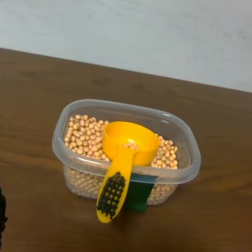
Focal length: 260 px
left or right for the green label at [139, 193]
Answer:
Right, that's it.
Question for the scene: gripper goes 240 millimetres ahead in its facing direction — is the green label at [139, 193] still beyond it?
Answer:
nope
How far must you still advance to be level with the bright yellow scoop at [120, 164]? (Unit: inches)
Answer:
Approximately 4.7 inches.
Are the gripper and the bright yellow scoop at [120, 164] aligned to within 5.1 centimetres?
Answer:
nope
